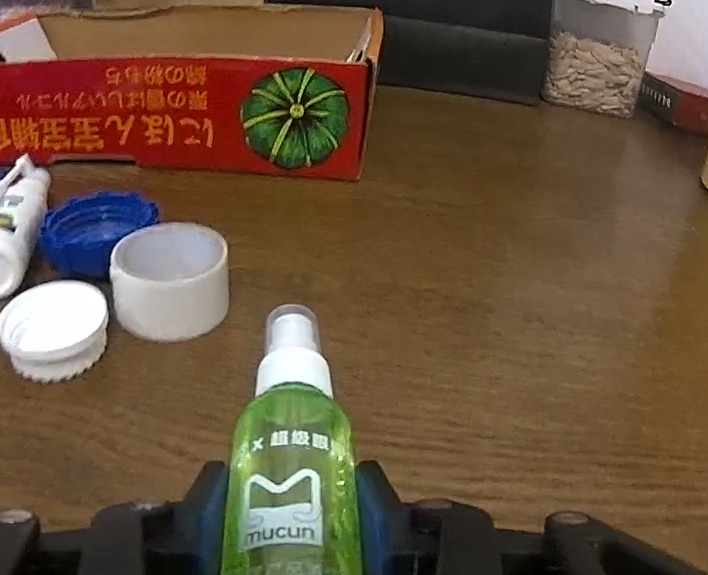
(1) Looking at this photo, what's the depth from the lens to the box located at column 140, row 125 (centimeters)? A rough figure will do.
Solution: About 33 cm.
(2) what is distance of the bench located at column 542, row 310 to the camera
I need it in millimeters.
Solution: About 258 mm.
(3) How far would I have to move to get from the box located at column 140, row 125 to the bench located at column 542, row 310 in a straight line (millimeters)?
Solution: About 236 mm.
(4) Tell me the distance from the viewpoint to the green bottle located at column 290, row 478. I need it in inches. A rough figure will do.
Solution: About 5 in.
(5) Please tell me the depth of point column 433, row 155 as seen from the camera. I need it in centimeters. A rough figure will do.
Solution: About 40 cm.
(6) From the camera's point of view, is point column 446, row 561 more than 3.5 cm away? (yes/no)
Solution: Yes.
